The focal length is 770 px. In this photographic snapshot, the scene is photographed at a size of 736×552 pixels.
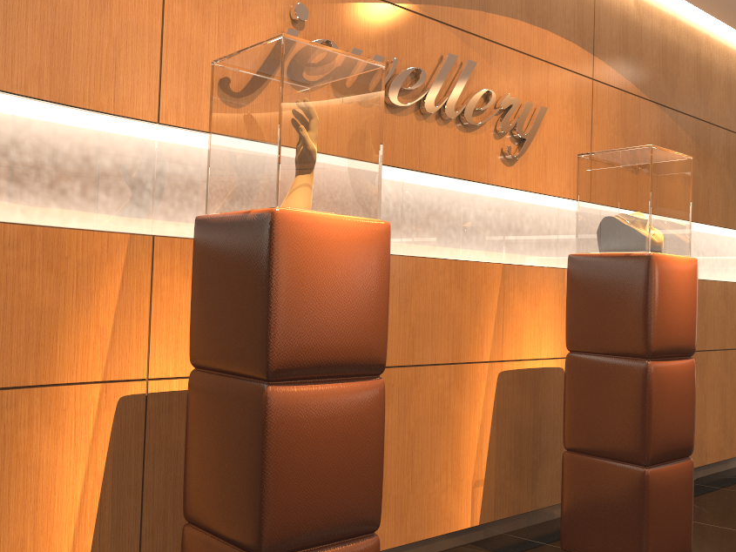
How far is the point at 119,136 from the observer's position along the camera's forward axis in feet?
8.78

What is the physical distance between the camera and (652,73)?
16.8ft

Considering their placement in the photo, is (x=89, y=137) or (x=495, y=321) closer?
(x=89, y=137)

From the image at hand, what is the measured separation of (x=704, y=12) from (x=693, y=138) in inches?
36.2

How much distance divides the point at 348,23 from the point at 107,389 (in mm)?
1839

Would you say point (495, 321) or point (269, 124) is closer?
point (269, 124)

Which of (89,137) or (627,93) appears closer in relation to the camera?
(89,137)

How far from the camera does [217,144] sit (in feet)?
8.00

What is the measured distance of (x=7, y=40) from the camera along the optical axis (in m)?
2.38

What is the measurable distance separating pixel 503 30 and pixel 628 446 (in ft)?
7.19

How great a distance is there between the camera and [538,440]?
4.29m

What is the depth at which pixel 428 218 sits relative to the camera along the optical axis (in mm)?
3707

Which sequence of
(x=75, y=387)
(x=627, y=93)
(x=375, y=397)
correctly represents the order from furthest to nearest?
(x=627, y=93)
(x=75, y=387)
(x=375, y=397)

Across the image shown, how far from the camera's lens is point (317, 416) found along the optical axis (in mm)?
2225

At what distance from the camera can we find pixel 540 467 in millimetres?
4300

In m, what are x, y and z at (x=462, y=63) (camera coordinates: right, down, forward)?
(0.47, -1.06, 3.85)

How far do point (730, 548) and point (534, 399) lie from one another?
1246 millimetres

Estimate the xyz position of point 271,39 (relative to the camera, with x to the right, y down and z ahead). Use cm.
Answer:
(-28, -69, 223)

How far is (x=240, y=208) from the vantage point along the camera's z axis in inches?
91.2

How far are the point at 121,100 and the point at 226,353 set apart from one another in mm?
1027

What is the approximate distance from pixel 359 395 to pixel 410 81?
1.82 metres

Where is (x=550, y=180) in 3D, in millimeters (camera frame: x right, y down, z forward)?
(1031, -538, 4355)

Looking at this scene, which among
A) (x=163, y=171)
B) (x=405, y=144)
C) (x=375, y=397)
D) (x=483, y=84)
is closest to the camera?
(x=375, y=397)
